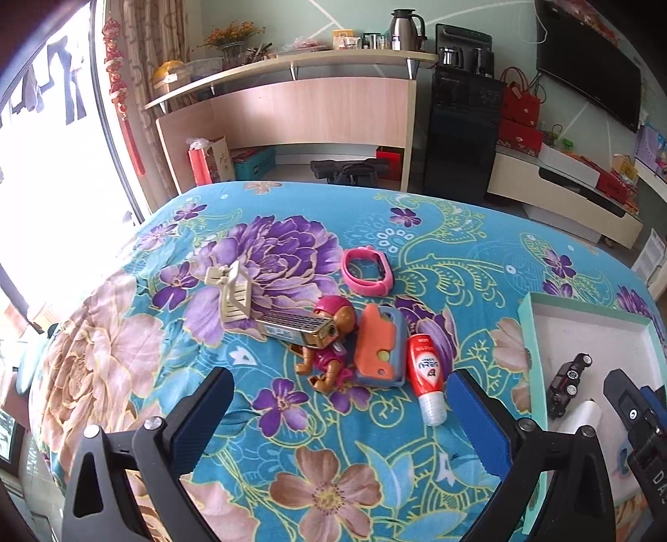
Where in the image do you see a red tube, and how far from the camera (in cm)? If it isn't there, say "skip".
x=425, y=375, 17.8 centimetres
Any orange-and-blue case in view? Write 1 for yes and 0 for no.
1
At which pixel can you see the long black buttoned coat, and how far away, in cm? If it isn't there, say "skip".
skip
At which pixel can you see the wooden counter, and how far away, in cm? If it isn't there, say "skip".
x=313, y=109, 111.6 centimetres
